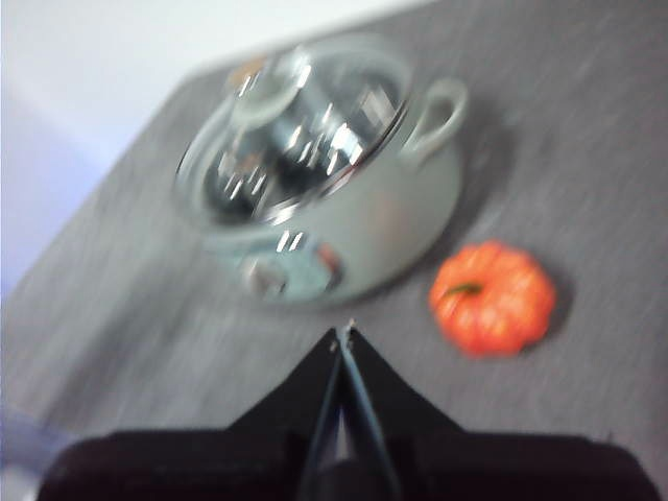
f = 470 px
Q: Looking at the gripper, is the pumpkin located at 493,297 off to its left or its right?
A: right
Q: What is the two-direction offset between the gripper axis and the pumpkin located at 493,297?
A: 102 millimeters right / 73 millimeters down
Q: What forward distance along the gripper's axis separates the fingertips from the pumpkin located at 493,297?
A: around 168 millimeters
